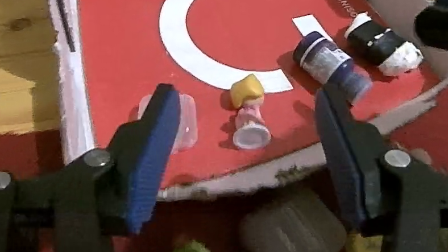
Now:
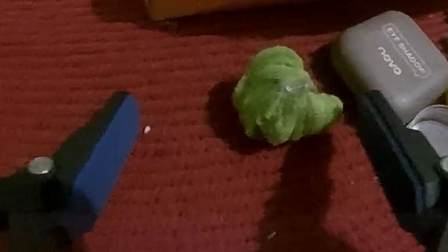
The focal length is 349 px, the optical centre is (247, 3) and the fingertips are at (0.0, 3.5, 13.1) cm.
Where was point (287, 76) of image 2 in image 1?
out of view
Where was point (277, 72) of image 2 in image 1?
out of view
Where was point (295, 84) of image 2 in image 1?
out of view
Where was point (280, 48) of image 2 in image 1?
[191, 246]
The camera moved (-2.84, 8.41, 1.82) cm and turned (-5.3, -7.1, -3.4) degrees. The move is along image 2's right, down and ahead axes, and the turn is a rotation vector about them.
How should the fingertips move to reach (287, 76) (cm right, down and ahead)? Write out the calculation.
In image 1: out of view, so can't triangulate
Depth ≈ 11.9 cm
Right of the camera = (x - centre x) · depth / focal length = (287 - 247) · 11.9 / 349 = 1.4 cm
Down from the camera = (y - centre y) · depth / focal length = (76 - 3) · 11.9 / 349 = 2.5 cm
From the fingertips = (right, down, depth) - fingertips = (1.4, 2.5, 11.9) - (0.0, 3.5, 13.1) = (1.4, -1.0, -1.2) cm
Is that point where the fingertips would close? maybe
